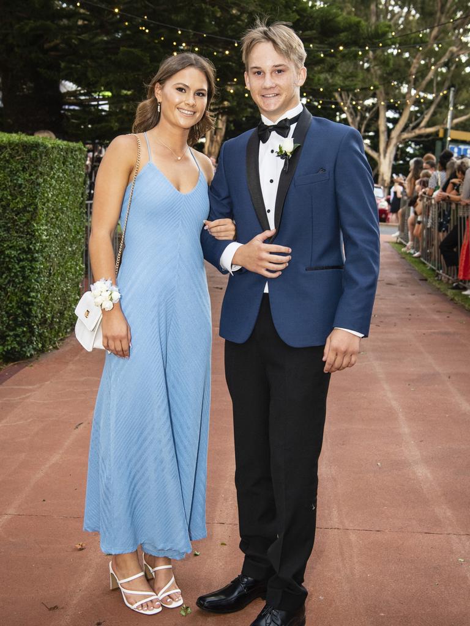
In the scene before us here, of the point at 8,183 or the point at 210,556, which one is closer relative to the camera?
the point at 210,556

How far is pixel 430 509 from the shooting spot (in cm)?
413

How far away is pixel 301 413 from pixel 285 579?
0.63 metres

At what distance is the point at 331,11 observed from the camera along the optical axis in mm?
13867

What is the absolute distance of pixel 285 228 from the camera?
2963 mm

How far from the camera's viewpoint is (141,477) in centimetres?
322

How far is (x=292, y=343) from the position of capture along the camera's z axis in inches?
115

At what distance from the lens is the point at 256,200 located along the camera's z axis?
9.89 feet

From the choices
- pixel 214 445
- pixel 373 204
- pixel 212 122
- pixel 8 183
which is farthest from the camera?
pixel 8 183

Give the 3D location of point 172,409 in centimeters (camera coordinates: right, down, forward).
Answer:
(-26, 40, 327)

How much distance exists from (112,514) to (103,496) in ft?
0.28

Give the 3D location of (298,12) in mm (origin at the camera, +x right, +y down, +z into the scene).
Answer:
(1111, -5224, 13711)

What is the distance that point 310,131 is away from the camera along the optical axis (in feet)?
9.77

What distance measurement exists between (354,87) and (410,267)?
5.15m

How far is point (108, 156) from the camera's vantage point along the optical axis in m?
3.12

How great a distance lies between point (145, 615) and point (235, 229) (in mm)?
1578

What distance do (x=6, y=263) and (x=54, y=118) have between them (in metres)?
9.40

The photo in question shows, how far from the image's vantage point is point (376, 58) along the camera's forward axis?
65.1ft

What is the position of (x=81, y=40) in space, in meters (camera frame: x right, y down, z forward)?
(-2.64, -4.69, 13.55)

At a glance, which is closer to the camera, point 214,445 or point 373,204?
point 373,204

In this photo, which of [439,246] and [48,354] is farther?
[439,246]

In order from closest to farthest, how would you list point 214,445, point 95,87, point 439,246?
point 214,445 < point 439,246 < point 95,87

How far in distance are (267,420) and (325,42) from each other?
1298cm
